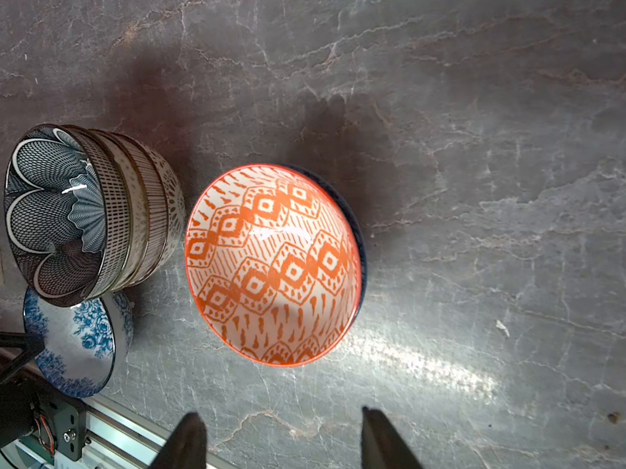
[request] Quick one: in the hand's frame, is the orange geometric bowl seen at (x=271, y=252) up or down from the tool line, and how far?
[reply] down: 5 cm
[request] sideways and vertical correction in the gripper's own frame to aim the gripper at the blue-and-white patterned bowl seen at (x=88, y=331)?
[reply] left: 20 cm; down: 17 cm
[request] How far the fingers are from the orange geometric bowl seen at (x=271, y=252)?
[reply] 18 cm
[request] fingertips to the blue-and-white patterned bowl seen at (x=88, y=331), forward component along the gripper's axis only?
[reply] 23 cm
